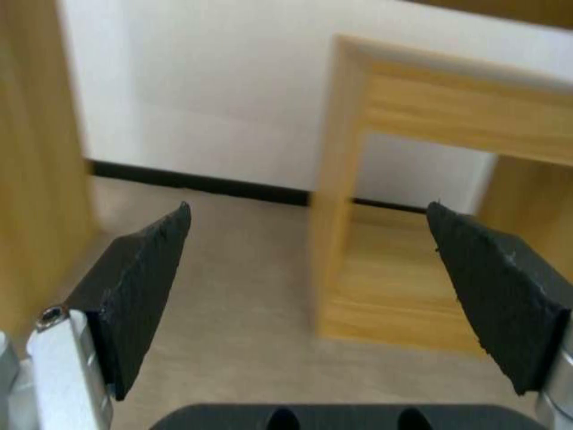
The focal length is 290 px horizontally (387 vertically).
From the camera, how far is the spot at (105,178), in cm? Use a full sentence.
The spot at (105,178) appears at a camera distance of 109.3 cm.
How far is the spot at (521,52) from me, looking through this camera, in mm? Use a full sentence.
The distance between the lens and the spot at (521,52) is 935 mm.
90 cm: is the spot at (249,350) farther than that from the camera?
Nope.
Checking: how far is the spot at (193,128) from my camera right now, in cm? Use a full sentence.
From the lens, the spot at (193,128) is about 103.0 cm away.
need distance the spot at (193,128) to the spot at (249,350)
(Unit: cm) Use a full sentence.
A string stretched from the spot at (193,128) to the spot at (249,350) would measure 64.2 cm.
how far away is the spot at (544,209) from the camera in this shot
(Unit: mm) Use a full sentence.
Looking through the camera, the spot at (544,209) is about 694 mm away.
